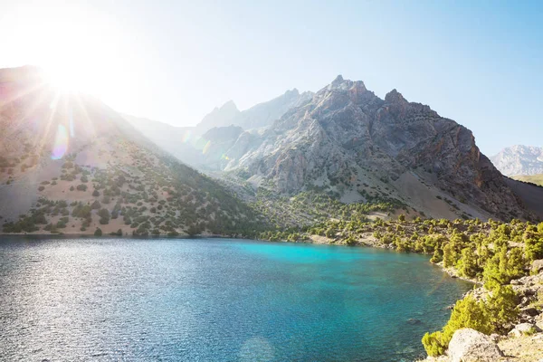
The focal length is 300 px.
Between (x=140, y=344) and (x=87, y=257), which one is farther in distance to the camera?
(x=87, y=257)

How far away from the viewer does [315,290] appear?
51.9m

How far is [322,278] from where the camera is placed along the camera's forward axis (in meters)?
61.7

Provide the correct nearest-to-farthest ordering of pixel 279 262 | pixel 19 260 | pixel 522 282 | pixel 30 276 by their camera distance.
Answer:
pixel 522 282 → pixel 30 276 → pixel 19 260 → pixel 279 262

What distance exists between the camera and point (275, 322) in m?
35.4

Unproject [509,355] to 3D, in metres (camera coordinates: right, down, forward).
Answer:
(14.44, 10.59, 17.94)

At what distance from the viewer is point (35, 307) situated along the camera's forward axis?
119 ft

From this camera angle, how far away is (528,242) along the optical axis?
53.3 meters

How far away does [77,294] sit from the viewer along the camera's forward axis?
42438mm

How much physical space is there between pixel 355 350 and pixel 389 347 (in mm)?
3690

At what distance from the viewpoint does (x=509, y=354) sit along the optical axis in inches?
716

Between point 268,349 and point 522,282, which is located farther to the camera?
point 522,282

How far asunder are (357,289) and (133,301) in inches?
1446

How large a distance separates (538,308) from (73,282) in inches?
2439

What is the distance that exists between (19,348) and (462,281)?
68.1m

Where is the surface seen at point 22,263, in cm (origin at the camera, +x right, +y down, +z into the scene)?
(-4783, 1589, 5659)

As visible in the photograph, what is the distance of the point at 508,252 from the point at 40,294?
81631 mm

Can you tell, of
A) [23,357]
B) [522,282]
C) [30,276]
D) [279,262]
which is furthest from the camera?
[279,262]

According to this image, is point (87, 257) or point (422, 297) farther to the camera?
point (87, 257)

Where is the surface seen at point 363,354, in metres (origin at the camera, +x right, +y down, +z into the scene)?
(8.66, 16.35, 27.83)

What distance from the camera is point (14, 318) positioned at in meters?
32.6

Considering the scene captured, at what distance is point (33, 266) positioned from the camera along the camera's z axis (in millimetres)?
55344

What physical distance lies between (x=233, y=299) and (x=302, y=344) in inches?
654
